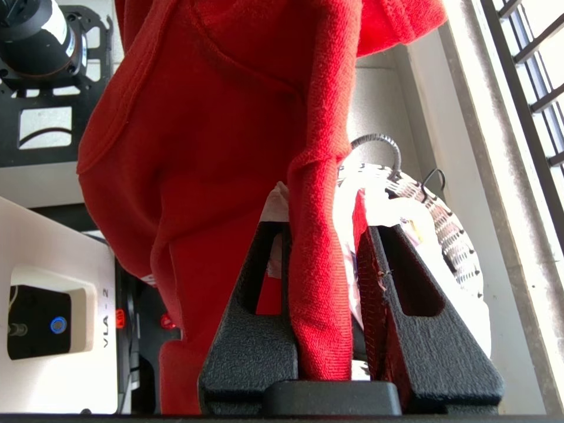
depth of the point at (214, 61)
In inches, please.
around 5.3 inches

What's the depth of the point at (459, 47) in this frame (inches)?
around 35.1 inches

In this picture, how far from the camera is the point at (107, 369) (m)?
around 0.401 meters

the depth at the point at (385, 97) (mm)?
around 1159 millimeters

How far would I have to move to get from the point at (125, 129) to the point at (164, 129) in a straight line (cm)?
around 2.0 centimeters

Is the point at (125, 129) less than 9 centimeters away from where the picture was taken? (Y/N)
N

